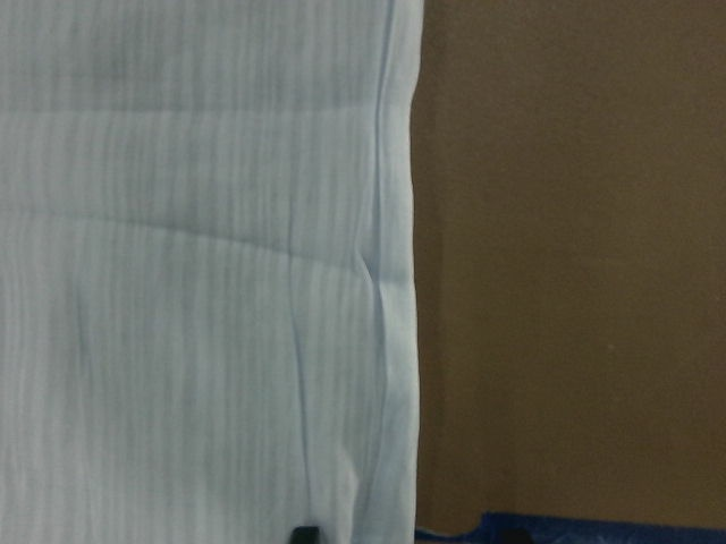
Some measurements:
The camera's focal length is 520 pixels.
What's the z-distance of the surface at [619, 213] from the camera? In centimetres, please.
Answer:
approximately 15.1 cm
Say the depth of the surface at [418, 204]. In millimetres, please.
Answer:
approximately 149 mm
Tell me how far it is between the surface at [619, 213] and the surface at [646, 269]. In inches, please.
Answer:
approximately 0.7 in
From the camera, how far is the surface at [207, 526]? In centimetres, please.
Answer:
approximately 14.7 cm
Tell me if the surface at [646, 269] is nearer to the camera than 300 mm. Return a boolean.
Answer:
true
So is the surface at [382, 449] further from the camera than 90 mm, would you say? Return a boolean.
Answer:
true
